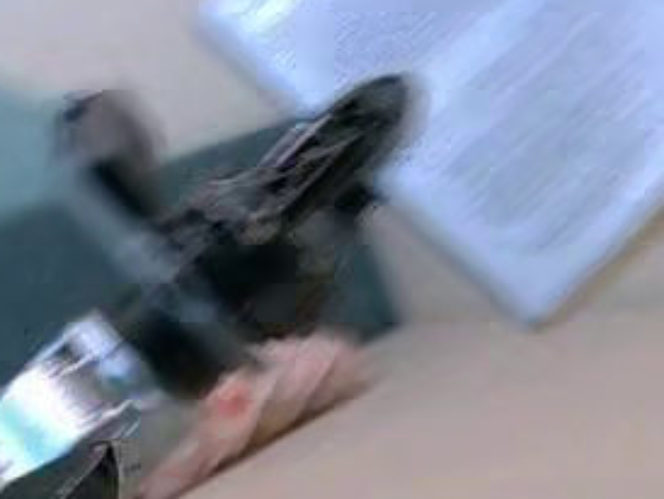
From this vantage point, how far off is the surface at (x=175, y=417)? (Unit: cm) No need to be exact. 35 centimeters
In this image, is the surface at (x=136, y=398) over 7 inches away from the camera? yes
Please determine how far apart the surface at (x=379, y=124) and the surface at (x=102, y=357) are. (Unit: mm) 133 millimeters
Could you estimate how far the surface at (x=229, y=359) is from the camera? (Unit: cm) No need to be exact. 36 centimeters
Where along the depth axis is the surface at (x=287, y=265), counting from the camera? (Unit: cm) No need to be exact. 36 centimeters
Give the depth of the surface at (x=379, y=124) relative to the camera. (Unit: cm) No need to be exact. 37 centimeters
